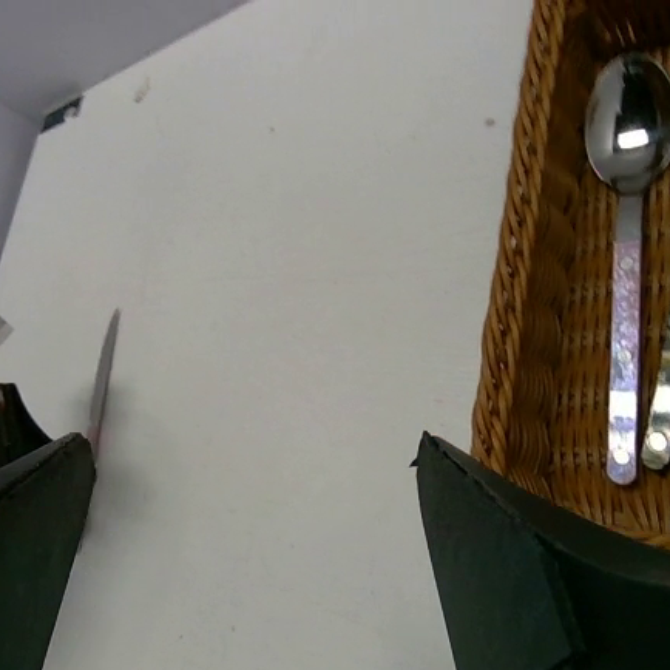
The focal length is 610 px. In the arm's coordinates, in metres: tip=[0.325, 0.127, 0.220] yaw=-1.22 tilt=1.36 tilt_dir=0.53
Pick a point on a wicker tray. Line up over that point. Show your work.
Wicker tray: pixel (538, 425)
Spot straight below the gripper: (539, 544)
Gap right in the picture ≈ 0.017 m
Gap up in the picture ≈ 0.050 m
Picture right, in the arm's axes = (cos(yaw), sin(yaw)) = (cos(-1.22), sin(-1.22)) = (0.344, -0.939)
Picture up, in the arm's axes = (-sin(yaw), cos(yaw)) = (0.939, 0.344)
Move = gap right × picture right + gap up × picture up = 0.017 × (0.344, -0.939) + 0.050 × (0.939, 0.344) = (0.053, 0.001) m
Goal = tip + move = (0.325, 0.127) + (0.053, 0.001) = (0.378, 0.128) m
Length of the move = √(0.053² + 0.001²) = 0.053 m
Already lined up (within 0.02 m)? 0.053 ≥ 0.02, so no
